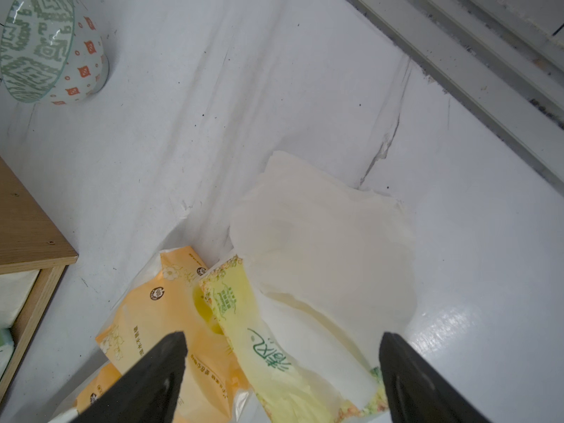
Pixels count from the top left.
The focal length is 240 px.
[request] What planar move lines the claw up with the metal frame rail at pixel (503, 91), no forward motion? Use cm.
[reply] 15.2 right / 8.4 up
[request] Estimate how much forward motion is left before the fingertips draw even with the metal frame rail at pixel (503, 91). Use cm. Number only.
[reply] 12.3
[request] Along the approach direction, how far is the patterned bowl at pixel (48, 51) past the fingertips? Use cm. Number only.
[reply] 23.1
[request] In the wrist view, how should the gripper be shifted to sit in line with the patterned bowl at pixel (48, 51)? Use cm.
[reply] 25.4 left / 11.8 up
